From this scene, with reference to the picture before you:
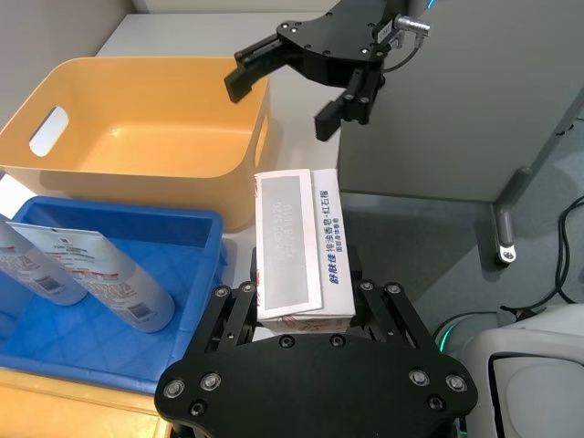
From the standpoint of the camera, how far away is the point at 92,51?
28.46 inches

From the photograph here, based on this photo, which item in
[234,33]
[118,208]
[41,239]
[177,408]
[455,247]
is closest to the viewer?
[177,408]

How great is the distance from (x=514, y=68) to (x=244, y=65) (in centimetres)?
86.6

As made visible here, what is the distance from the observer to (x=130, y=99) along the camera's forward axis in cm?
47.0

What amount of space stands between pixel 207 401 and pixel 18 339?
0.41m

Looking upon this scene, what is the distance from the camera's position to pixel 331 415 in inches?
3.65

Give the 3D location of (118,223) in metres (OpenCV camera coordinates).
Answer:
(-0.205, 0.004, 0.422)

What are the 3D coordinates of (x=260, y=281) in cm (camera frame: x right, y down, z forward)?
(-1.3, 2.5, 14.6)

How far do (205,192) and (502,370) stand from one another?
689 millimetres

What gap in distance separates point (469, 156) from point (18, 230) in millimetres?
1149

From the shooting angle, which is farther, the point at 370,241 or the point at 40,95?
the point at 370,241

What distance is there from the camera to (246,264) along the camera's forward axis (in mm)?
436

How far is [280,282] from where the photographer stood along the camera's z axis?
145mm

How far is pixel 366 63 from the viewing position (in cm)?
23.0

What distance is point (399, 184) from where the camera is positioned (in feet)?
4.17

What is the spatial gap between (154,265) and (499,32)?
859mm

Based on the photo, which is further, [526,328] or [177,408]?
[526,328]

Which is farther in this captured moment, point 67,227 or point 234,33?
point 234,33

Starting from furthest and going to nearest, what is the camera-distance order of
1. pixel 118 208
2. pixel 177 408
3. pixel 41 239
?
pixel 118 208
pixel 41 239
pixel 177 408

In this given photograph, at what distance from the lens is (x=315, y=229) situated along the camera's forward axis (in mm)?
150

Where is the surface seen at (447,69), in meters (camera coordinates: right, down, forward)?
(0.386, -0.370, 0.881)

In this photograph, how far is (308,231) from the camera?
149 mm

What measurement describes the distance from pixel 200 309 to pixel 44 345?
197 millimetres
